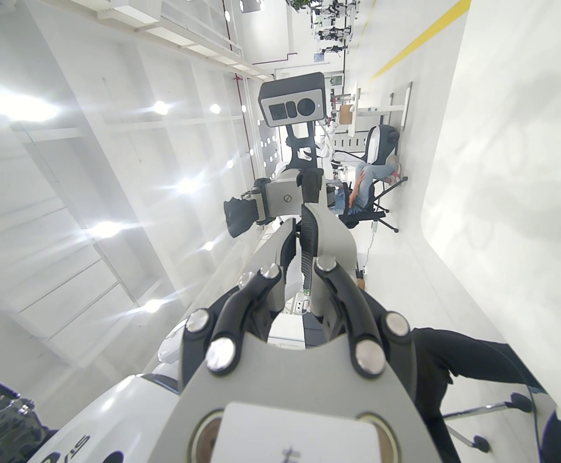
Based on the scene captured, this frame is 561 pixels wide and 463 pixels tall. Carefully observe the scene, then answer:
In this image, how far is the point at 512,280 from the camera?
7.94 inches

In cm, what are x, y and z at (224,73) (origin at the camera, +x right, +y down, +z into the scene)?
(-223.2, -438.9, 598.3)

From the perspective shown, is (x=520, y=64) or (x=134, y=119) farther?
(x=134, y=119)

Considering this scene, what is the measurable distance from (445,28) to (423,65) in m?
0.347

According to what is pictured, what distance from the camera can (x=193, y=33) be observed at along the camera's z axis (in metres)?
4.343

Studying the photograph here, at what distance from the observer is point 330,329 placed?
8.3 centimetres

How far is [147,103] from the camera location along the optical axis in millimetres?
4034

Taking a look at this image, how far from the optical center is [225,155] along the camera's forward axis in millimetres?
5962

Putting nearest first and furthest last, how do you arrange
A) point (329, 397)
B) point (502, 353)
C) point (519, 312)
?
1. point (329, 397)
2. point (519, 312)
3. point (502, 353)

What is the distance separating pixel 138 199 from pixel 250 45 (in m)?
5.826

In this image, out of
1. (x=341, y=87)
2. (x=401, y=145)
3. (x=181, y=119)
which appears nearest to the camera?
(x=401, y=145)

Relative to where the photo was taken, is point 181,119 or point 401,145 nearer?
point 401,145

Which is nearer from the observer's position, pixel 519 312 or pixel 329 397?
pixel 329 397

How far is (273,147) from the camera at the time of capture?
7049 mm

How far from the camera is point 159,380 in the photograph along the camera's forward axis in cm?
37.3

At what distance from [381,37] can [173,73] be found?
4.447 meters

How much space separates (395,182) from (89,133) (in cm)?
490.3

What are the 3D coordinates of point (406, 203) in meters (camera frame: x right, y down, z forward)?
(1.229, -0.146, 2.201)

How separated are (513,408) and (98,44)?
6.323 metres

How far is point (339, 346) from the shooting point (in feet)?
0.203

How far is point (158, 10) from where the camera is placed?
12.149 feet

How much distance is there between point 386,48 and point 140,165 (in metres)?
4.810

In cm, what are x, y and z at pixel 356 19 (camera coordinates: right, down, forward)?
(145.7, -484.1, 481.4)
